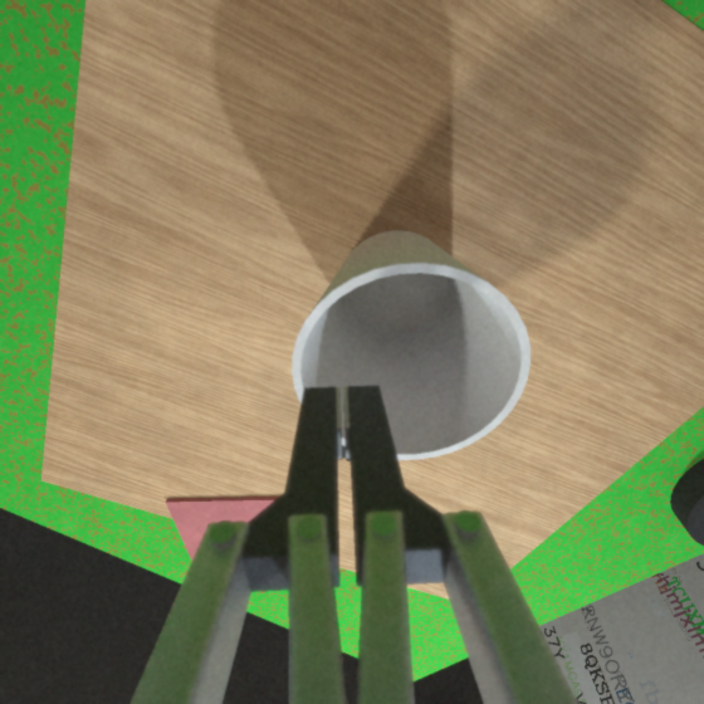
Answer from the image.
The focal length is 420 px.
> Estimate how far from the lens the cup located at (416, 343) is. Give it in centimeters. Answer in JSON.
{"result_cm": 20.7}
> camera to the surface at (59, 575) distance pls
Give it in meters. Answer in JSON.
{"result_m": 1.489}
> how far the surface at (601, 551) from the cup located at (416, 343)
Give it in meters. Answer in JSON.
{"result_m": 0.248}
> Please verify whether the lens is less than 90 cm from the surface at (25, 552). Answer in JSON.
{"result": false}
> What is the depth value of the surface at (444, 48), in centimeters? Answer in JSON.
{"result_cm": 15.6}
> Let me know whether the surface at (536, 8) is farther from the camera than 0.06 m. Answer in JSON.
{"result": true}
